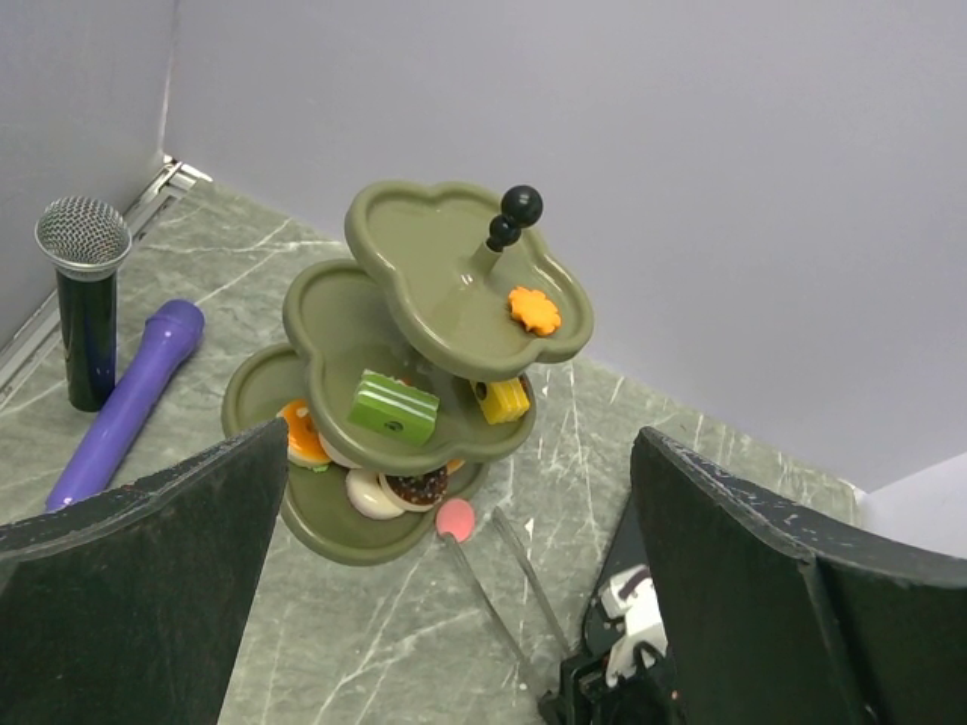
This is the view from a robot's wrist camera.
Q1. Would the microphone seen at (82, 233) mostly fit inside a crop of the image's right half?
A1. no

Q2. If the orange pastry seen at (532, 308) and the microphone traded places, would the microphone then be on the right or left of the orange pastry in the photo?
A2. right

